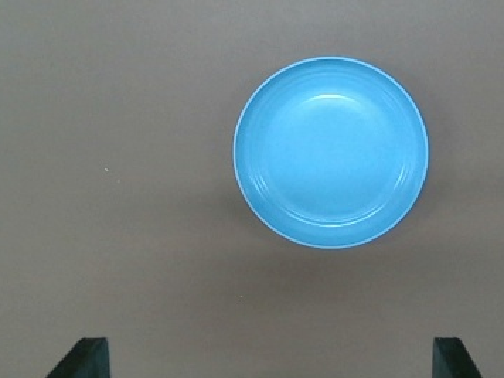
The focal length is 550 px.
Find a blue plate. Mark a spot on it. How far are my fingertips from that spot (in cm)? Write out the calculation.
Where the fingertips would meet: pixel (272, 349), depth ≈ 16.4 cm
Blue plate: pixel (331, 153), depth ≈ 57.2 cm
Forward = object depth - fingertip depth = 57.2 - 16.4 = 40.8 cm
Right of the fingertips ≈ 3.6 cm
Down from the fingertips ≈ -5.0 cm
Distance = sqrt(forward^2 + right^2 + down^2) = sqrt(40.8^2 + 3.6^2 + (-5.0)^2) = 41.3 cm
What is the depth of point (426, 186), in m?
0.58
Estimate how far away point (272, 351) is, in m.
0.61
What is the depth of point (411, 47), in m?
0.56
